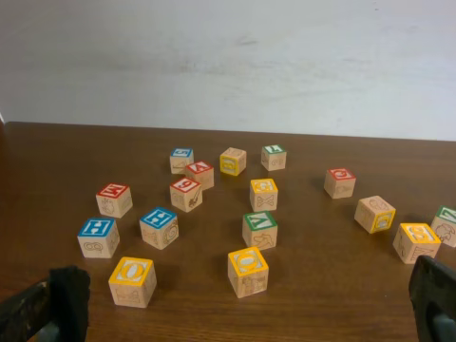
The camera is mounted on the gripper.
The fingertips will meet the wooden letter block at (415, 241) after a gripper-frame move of 181 millimeters right, 130 millimeters down and 180 millimeters forward.
